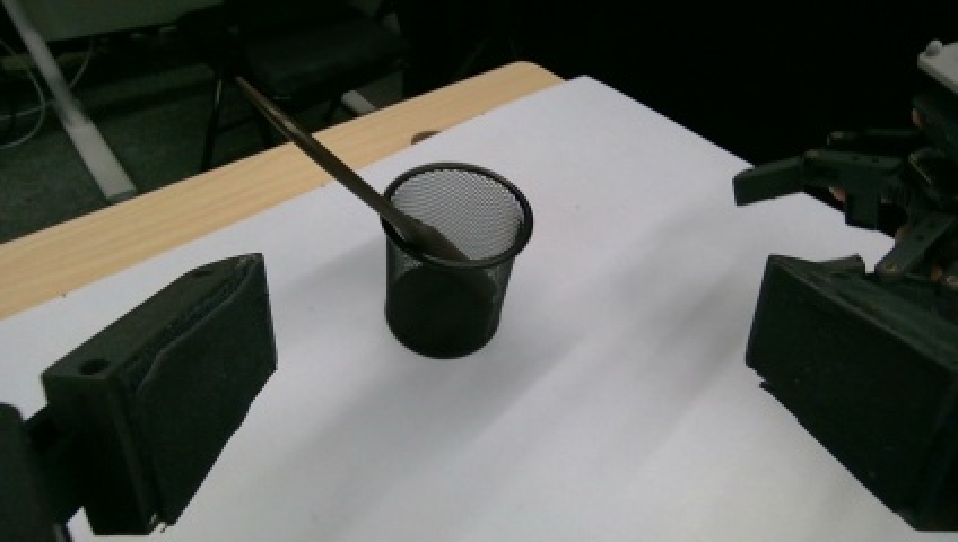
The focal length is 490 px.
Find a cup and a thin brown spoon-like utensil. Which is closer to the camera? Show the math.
Cup: at (443, 292), depth ≈ 28.1 cm
Thin brown spoon-like utensil: at (416, 231), depth ≈ 25.0 cm
Comparison: 25.0 < 28.1
Closer: thin brown spoon-like utensil
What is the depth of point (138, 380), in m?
0.058
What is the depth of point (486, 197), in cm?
31.8
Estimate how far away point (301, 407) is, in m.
0.298
